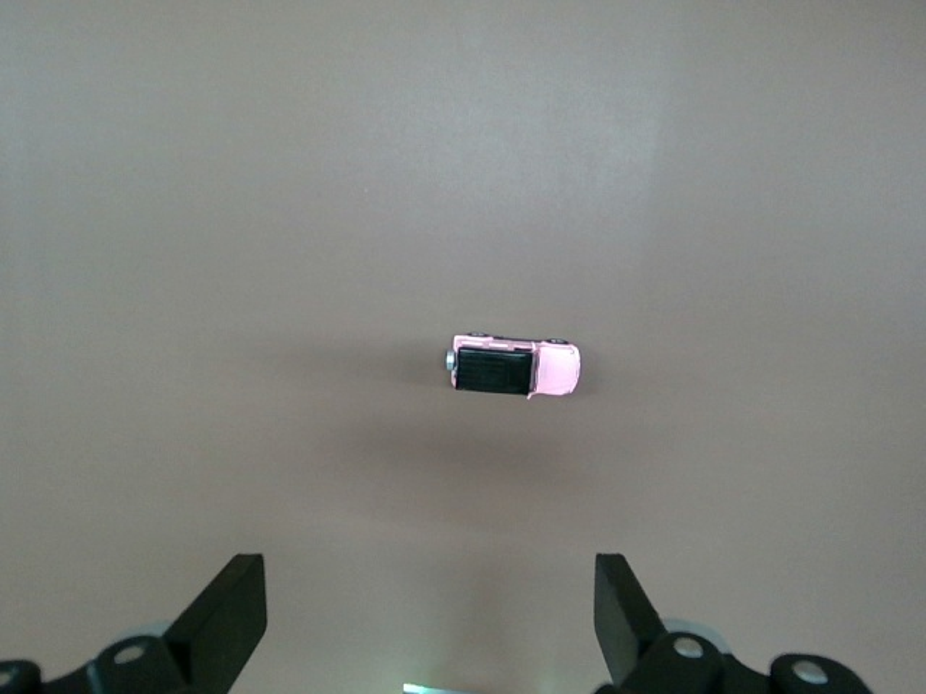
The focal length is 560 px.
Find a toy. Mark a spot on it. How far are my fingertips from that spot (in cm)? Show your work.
Where the fingertips would meet: at (432, 565), depth ~ 16.4 cm
Toy: at (483, 362), depth ~ 53.9 cm
Forward = object depth - fingertip depth = 53.9 - 16.4 = 37.5 cm
Right of the fingertips ~ 2.6 cm
Down from the fingertips ~ -5.4 cm
Total distance = sqrt(forward**2 + right**2 + down**2) = sqrt(37.5**2 + 2.6**2 + (-5.4)**2) = 38.0 cm
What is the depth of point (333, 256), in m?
0.551
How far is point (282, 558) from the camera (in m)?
0.632
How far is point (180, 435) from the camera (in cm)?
60.2
